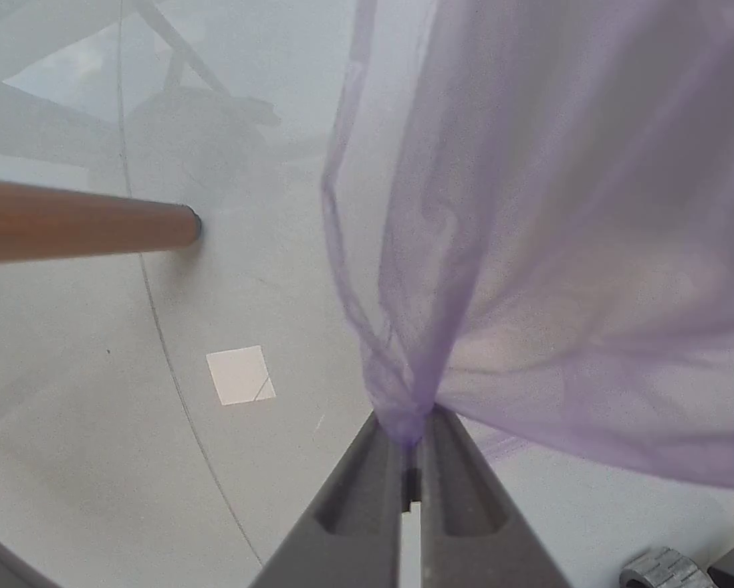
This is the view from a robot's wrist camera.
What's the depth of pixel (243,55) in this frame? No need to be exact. 0.21 m
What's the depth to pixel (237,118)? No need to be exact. 0.22 m
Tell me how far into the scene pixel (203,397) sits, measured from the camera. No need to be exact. 0.27 m
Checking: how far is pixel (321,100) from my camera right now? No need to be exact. 0.21 m
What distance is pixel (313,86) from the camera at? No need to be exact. 0.21 m
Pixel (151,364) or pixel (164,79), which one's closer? pixel (164,79)
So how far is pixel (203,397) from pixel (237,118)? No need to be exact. 0.21 m
